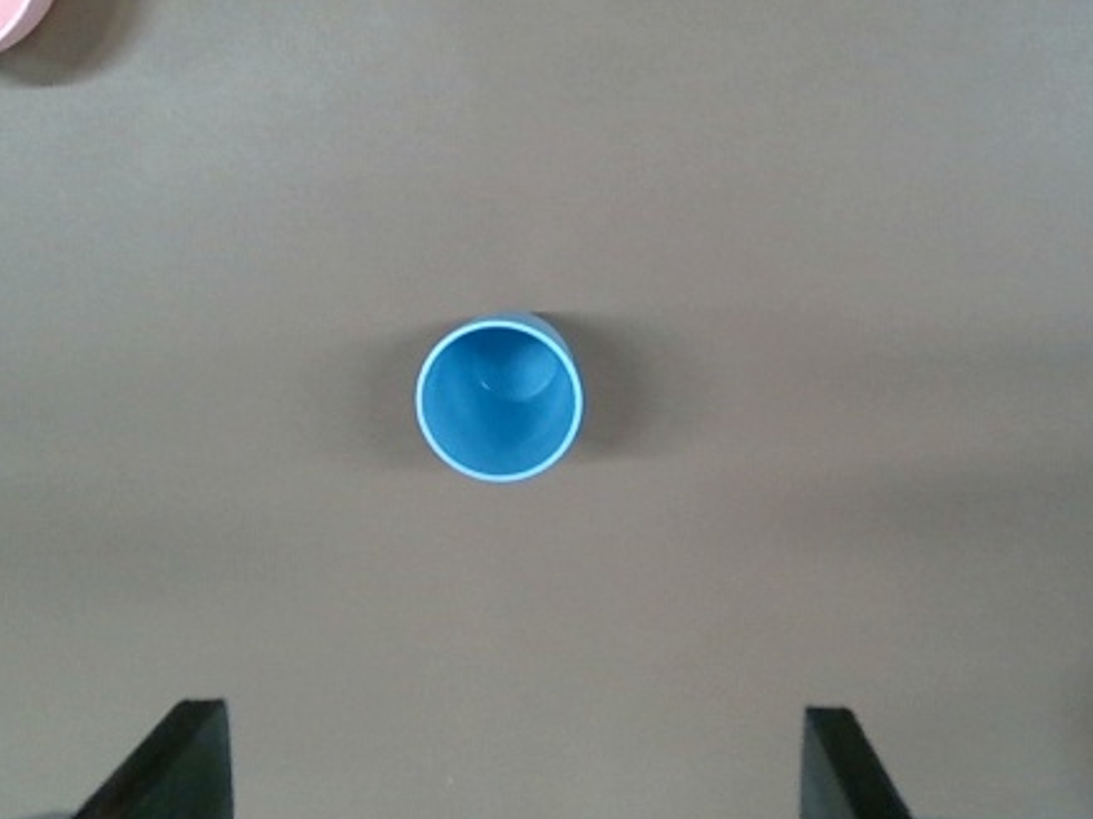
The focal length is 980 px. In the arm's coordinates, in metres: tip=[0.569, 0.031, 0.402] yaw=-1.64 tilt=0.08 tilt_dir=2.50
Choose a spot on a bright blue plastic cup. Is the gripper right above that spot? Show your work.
Bright blue plastic cup: pixel (501, 385)
Going straight down, the gripper lands at: (595, 350)
Offset right in the image: about -0.054 m
Offset up in the image: about -0.020 m
Image right, in the arm's axes = (cos(yaw), sin(yaw)) = (cos(-1.64), sin(-1.64)) = (-0.069, -0.998)
Image up, in the arm's axes = (-sin(yaw), cos(yaw)) = (0.998, -0.069)
Move = offset right * image right + offset up * image up = -0.054 * (-0.069, -0.998) + (-0.020) * (0.998, -0.069) = (-0.016, 0.055) m
New position = tip + move = (0.569, 0.031) + (-0.016, 0.055) = (0.553, 0.086) m
Length of the move = sqrt((-0.016)^2 + 0.055^2) = 0.057 m
Lined up (within 0.02 m)? 0.057 >= 0.02, so no
